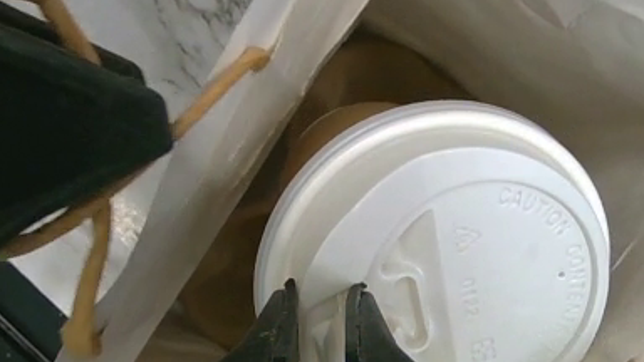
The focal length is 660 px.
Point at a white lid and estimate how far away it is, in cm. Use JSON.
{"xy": [455, 206], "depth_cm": 14.6}
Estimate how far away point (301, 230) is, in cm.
14.5
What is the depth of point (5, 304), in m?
0.399
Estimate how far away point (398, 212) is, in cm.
14.3
